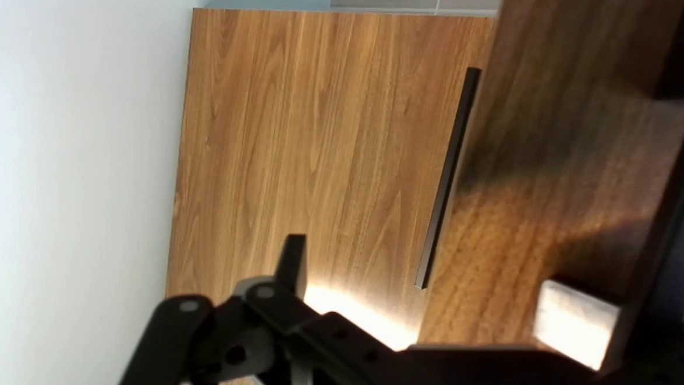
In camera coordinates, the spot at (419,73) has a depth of 455 millimeters.
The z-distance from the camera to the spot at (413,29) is 457 millimeters.
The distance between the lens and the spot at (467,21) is 419 millimeters.
